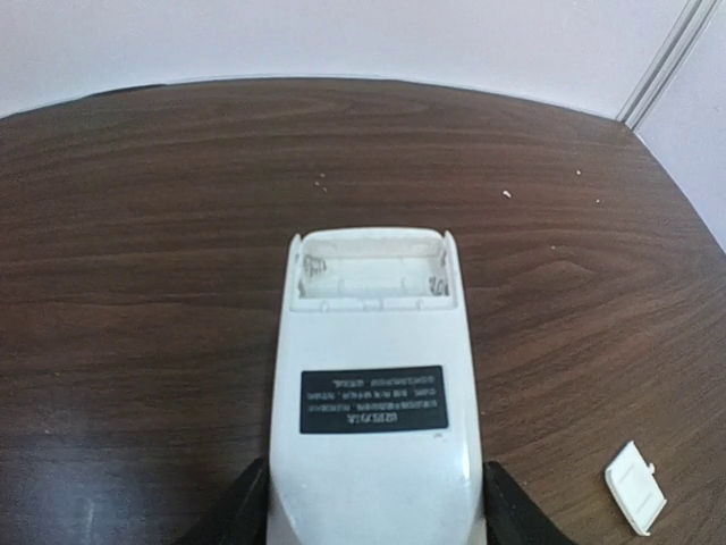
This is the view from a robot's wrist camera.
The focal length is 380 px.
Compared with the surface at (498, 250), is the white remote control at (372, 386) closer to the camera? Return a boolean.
true
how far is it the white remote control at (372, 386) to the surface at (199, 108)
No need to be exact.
~0.27 m
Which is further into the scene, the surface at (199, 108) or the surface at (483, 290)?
the surface at (199, 108)
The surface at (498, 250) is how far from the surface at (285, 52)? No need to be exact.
~0.26 m
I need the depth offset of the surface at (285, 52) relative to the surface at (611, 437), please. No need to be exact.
~0.13 m
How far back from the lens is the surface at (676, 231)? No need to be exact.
~0.32 m
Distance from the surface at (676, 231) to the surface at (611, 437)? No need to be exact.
~0.27 m
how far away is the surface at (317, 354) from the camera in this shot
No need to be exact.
~0.10 m
